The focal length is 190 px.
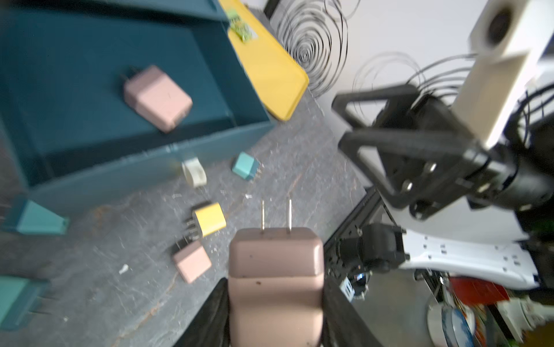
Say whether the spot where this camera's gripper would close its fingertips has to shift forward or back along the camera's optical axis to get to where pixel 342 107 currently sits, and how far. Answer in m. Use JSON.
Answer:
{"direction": "forward", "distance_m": 0.096}

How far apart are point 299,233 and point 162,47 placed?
26.3 cm

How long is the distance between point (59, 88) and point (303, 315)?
0.798ft

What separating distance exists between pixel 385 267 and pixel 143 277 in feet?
1.360

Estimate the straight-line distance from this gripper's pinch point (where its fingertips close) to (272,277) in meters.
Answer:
0.021

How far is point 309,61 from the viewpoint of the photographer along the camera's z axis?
0.716 metres

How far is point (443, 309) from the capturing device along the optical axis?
58.1 centimetres

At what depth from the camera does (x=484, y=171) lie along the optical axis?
0.131 m

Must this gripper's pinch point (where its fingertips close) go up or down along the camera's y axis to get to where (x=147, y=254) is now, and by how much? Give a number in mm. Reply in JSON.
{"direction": "down", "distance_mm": 57}

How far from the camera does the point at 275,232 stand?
8.9 centimetres

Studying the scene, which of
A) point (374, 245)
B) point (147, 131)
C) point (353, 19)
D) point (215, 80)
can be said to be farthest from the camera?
point (353, 19)

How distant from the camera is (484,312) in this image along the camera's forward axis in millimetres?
851

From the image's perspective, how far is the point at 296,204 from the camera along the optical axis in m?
0.473

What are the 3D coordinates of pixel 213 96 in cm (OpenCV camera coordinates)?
(-8.0, -9.7, 25.2)

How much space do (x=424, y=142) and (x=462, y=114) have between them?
0.059 meters

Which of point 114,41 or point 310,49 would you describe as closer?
point 114,41

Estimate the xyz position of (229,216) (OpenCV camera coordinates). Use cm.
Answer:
(-8.7, 7.3, 37.1)

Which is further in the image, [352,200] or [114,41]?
[352,200]

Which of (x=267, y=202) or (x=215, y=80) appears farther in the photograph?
(x=267, y=202)

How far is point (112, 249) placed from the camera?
264mm

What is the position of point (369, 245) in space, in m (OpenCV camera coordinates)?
(0.194, 0.135, 0.397)

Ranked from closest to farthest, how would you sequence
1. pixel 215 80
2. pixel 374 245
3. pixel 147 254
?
1. pixel 215 80
2. pixel 147 254
3. pixel 374 245

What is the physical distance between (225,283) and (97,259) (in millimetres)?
275

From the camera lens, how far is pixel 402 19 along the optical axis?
1.657 ft

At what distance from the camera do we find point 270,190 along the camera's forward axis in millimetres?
444

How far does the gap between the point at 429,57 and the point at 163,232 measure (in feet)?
2.307

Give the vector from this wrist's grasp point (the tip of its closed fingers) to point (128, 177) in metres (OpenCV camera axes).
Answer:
(-0.103, -0.049, 0.041)
